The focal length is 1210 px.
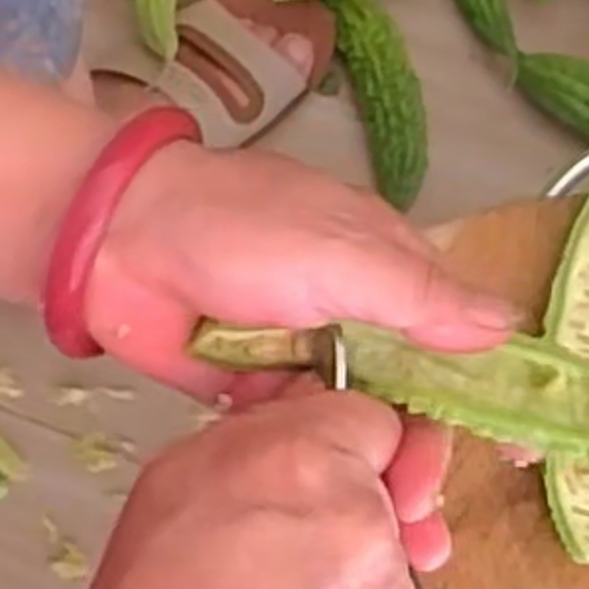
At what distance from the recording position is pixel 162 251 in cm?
30.7

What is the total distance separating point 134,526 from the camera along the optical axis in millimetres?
291

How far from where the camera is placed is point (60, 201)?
12.40 inches

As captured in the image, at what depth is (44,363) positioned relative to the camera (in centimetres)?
67.4

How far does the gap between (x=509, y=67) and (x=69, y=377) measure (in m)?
0.311

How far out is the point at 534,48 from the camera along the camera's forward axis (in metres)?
0.727

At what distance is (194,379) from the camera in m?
0.338

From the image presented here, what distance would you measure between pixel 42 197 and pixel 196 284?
0.155ft

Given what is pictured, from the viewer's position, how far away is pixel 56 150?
313 mm

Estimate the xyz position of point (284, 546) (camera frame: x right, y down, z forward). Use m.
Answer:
(-0.003, 0.058, 0.285)

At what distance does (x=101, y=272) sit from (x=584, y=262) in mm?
199

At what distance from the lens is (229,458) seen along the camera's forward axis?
293 millimetres

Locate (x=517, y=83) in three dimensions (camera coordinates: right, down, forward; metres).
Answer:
(0.129, -0.123, 0.709)

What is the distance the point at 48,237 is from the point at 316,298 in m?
0.073

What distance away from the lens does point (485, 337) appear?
324 millimetres

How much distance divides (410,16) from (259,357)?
450 mm

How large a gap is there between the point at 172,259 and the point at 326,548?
8.1 centimetres

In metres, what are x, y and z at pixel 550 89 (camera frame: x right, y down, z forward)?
(0.145, -0.116, 0.694)
